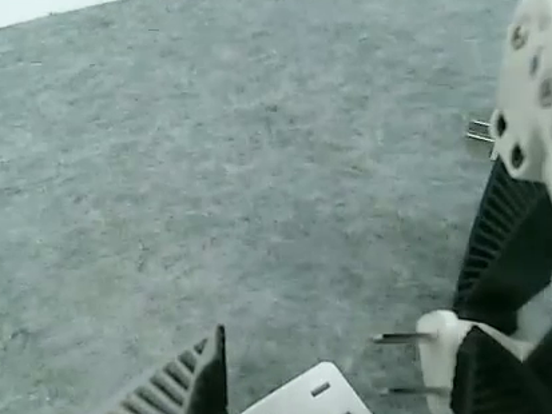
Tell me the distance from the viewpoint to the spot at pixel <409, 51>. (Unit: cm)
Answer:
The camera is 26.9 cm from the spot at pixel <409, 51>.
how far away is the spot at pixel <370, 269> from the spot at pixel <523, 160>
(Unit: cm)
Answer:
Looks like 8.5 cm.
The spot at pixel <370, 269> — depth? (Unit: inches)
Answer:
Around 8.2 in.
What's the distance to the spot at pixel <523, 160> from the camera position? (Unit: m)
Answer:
The camera is 0.133 m from the spot at pixel <523, 160>.
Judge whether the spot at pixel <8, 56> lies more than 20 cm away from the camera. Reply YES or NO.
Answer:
YES
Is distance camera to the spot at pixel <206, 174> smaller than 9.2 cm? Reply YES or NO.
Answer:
NO
